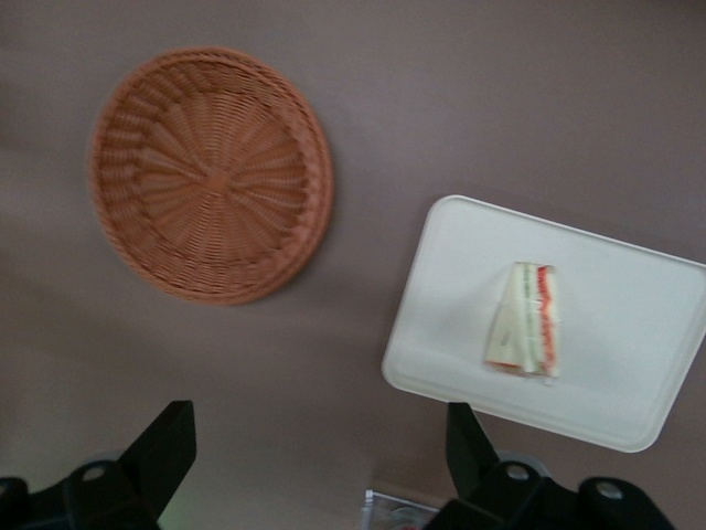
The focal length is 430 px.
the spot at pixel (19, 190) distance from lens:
22.3in
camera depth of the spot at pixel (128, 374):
23.8in
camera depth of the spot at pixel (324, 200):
19.1in
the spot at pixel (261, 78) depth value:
18.3in
